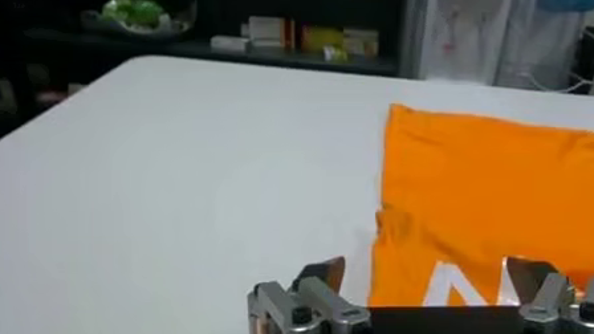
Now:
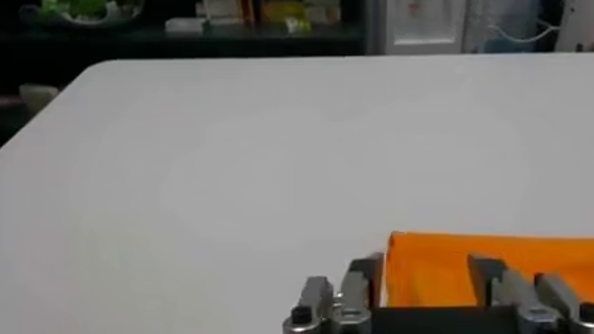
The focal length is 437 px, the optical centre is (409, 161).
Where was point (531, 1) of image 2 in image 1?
[565, 55]
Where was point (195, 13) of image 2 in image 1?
[240, 34]
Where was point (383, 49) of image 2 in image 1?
hidden
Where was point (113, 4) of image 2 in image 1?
[166, 17]
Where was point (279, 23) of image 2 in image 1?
[317, 50]
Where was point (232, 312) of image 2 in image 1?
[223, 299]
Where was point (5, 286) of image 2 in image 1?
[6, 245]
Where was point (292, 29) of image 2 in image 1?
[329, 57]
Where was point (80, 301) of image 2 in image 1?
[74, 268]
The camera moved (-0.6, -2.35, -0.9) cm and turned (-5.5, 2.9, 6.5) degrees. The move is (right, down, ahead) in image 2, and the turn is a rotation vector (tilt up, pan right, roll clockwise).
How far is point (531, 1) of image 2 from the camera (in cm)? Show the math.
Same point in image 1: (565, 55)
Lens distortion: small
Without the rotation = (565, 55) rotated by (5.5, -2.9, -6.5) degrees = (529, -5)
Shift in y = -5 − 1 = -6 px, too small to triangulate
Estimated depth ≈ 200.0 cm
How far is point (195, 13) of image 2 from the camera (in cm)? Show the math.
Same point in image 1: (240, 34)
Lens distortion: small
Without the rotation = (240, 34) rotated by (5.5, -2.9, -6.5) degrees = (192, 6)
Shift in y = 6 − 13 = -7 px, too small to triangulate
Estimated depth ≈ 174.9 cm
